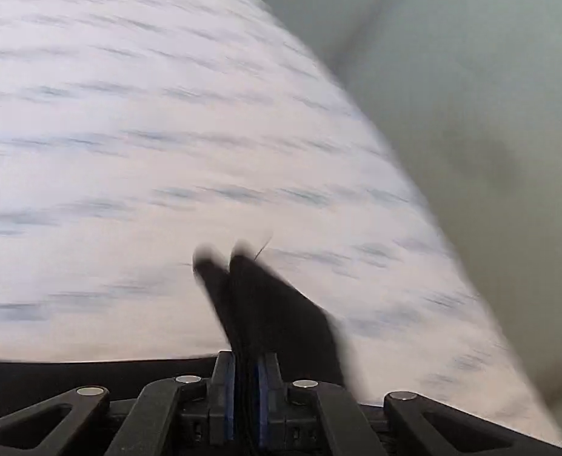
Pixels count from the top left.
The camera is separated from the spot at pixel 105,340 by 9.2 inches.
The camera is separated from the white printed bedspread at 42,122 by 12.0 inches.
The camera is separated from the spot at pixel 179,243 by 11.7 inches.
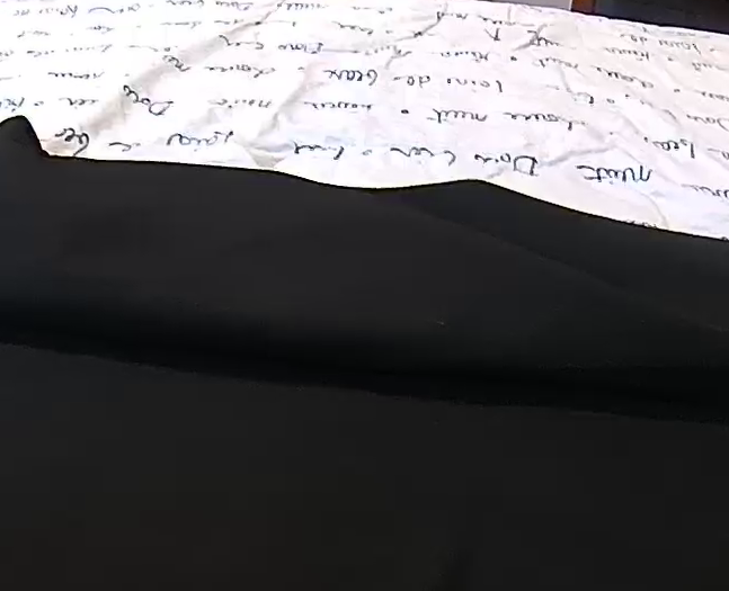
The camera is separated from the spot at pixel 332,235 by 12.8 inches.
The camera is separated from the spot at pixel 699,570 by 8.4 inches.
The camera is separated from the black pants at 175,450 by 9.5 inches.
